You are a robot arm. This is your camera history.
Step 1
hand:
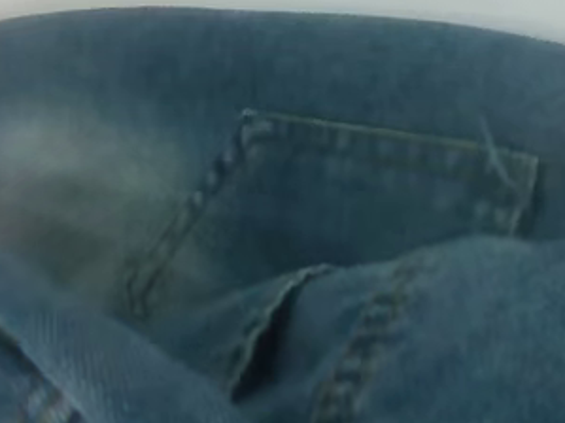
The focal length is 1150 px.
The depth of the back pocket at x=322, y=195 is 0.318 metres.
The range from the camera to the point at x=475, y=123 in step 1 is 0.295 metres.
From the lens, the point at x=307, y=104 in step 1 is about 0.334 metres away.
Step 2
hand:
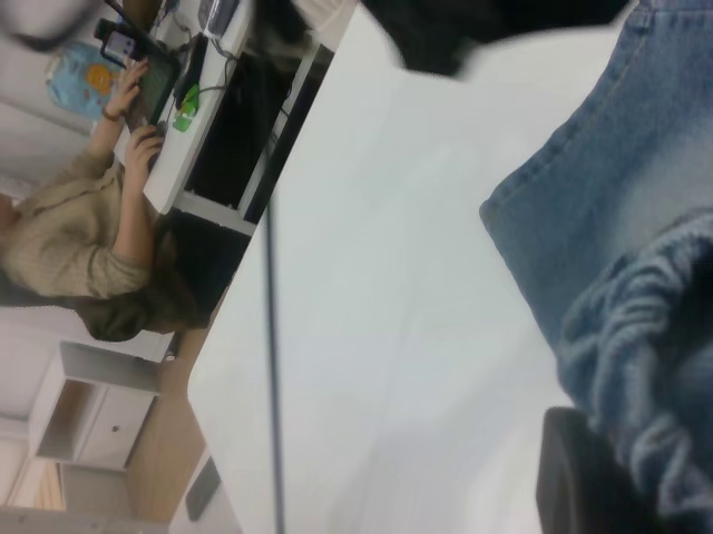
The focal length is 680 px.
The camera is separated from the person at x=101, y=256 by 1.744 metres.
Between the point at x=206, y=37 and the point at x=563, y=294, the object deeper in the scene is the point at x=206, y=37.
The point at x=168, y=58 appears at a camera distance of 1.754 metres.
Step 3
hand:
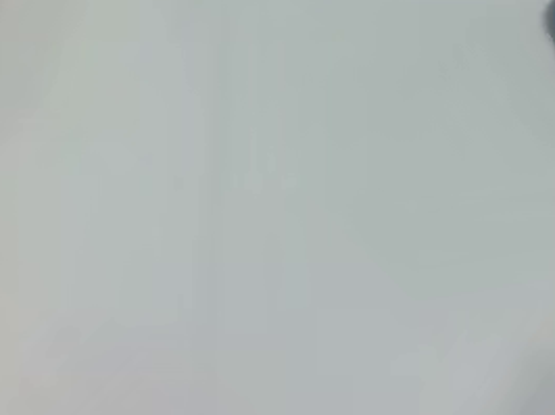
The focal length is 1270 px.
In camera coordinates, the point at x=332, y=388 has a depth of 0.394 metres.
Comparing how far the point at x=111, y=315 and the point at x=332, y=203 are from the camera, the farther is the point at x=111, y=315.
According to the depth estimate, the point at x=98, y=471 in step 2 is 3.007 metres from the camera.
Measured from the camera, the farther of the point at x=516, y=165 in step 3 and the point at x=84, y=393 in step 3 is the point at x=84, y=393 in step 3.
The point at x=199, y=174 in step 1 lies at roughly 0.352 metres from the camera.
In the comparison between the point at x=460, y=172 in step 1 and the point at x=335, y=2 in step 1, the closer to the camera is the point at x=460, y=172 in step 1.
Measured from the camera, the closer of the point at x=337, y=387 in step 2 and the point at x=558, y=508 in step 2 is the point at x=558, y=508 in step 2.
